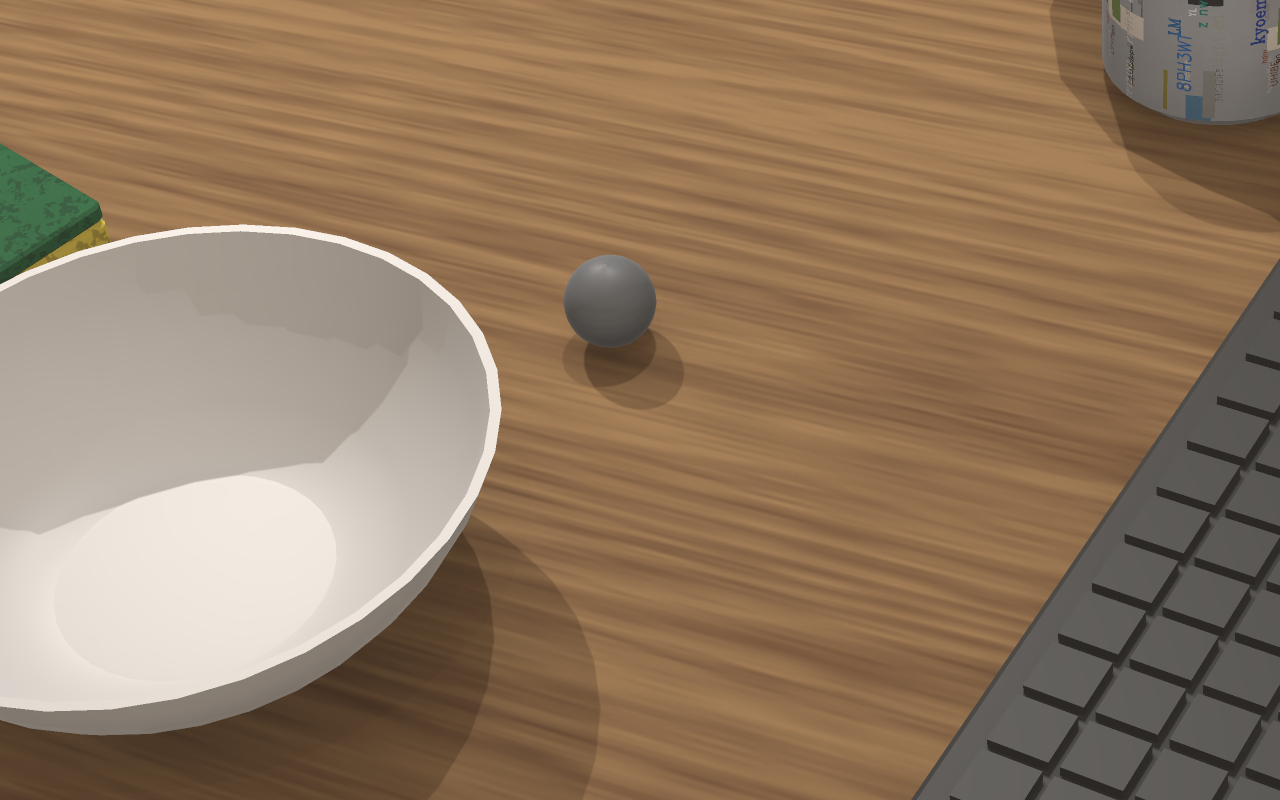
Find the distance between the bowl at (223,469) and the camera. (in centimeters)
77.5
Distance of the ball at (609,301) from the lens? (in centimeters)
78.2
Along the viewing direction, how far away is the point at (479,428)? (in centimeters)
71.7
